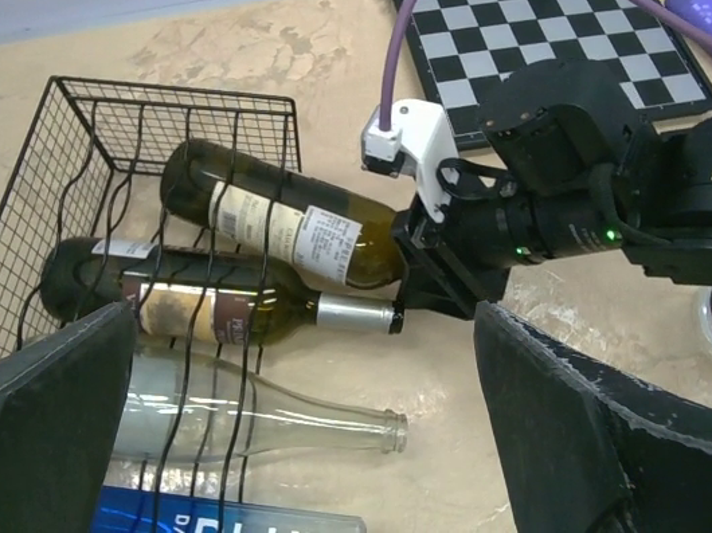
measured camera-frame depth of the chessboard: 0.672 m
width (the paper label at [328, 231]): 0.044 m
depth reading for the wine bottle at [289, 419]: 0.440 m
